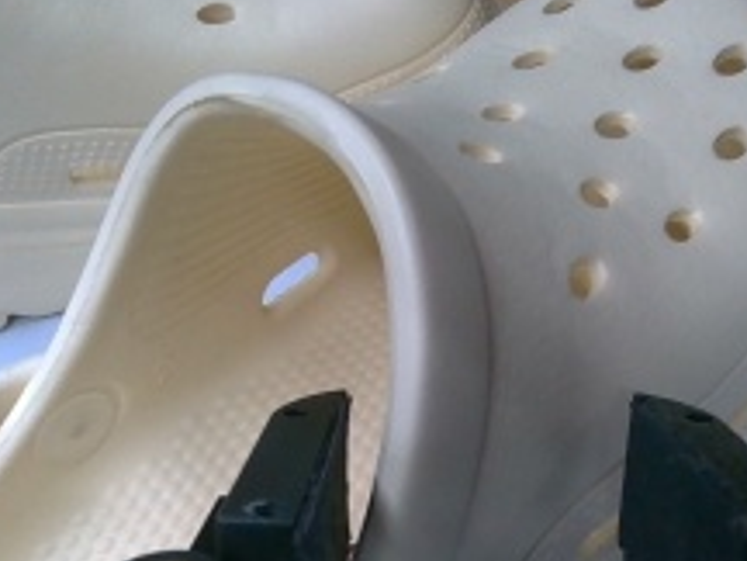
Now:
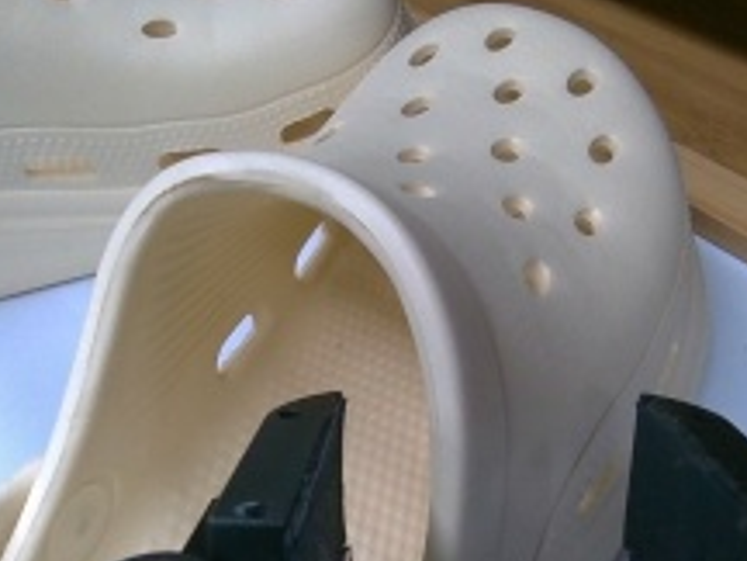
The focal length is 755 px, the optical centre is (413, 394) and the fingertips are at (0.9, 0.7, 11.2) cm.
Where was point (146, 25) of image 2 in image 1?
[202, 10]
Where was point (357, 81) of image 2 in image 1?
[445, 55]
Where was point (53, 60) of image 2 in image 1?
[99, 53]
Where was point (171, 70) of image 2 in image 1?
[230, 60]
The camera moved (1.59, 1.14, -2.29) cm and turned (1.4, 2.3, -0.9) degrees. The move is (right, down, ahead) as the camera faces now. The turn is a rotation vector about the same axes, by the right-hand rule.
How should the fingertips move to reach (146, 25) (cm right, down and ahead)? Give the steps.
Match in image 1: (202, 10)
Lens distortion: small
Corrected for the turn = (202, 10) rotated by (-1.4, -2.3, 0.9) degrees = (178, 25)
Shift in x = 178 - 146 = 32 px
Pixels from centre = 178 - 413 = -235 px
Depth = (focal length · move right - pixels from centre · move ahead) / shift = (755 · 1.59 - (-235) · (-2.29)) / 32 = (1200.45 - 538.15) / 32 = 662.3 / 32 = 20.7 cm
Right of the camera = (x - centre x) · depth / focal length = (146 - 413) · 20.7 / 755 = -7.3 cm
Down from the camera = (y - centre y) · depth / focal length = (25 - 394) · 20.7 / 755 = -10.1 cm
From the fingertips = (right, down, depth) - fingertips = (-7.3, -10.1, 20.7) - (0.9, 0.7, 11.2) = (-8.2, -10.8, 9.5) cm
Between the fingers? no
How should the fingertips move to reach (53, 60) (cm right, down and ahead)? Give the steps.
Match in image 1: (99, 53)
Lens distortion: small, but the parallax is too slight for a reliable depth
Depth ≈ 19.4 cm
Right of the camera ≈ -9.4 cm
Down from the camera ≈ -8.7 cm
From the fingertips = (right, down, depth) - fingertips = (-9.4, -8.7, 19.4) - (0.9, 0.7, 11.2) = (-10.3, -9.4, 8.2) cm
Between the fingers? no
